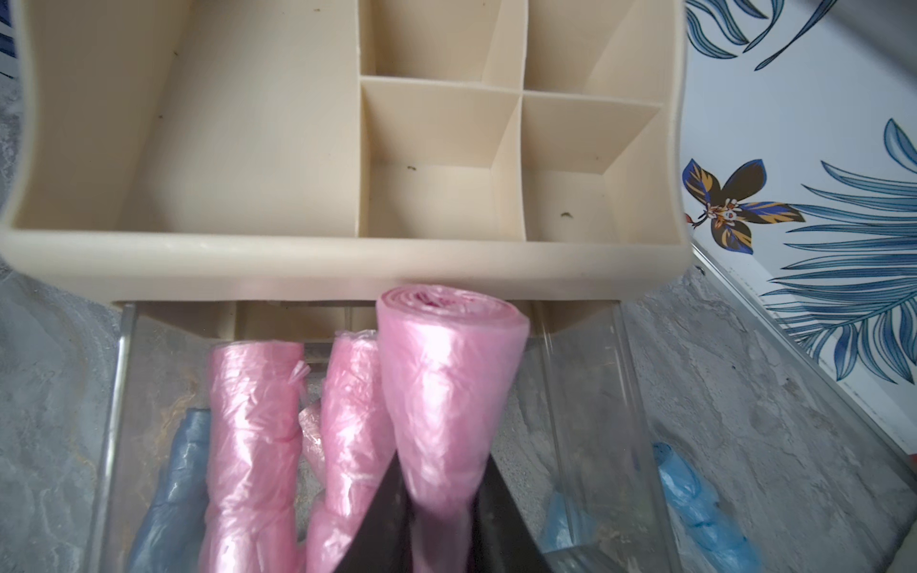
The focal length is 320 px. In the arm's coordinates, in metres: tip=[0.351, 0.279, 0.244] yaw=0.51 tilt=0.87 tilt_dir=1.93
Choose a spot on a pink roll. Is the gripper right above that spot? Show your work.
Pink roll: at (446, 386)
Where the gripper would land: (446, 463)
Error right in the picture ≈ -0.005 m
Error up in the picture ≈ 0.017 m
Picture right, in the arm's axes = (cos(yaw), sin(yaw)) = (cos(0.51), sin(0.51)) = (0.873, 0.488)
Picture up, in the arm's axes = (-sin(yaw), cos(yaw)) = (-0.488, 0.873)
Move = error right × picture right + error up × picture up = -0.005 × (0.873, 0.488) + 0.017 × (-0.488, 0.873) = (-0.013, 0.012) m
Goal = tip + move = (0.351, 0.279) + (-0.013, 0.012) = (0.338, 0.291) m
Distance to move = √((-0.013)² + 0.012²) = 0.018 m
Lined up (within 0.02 m)? 0.018 < 0.02, so yes
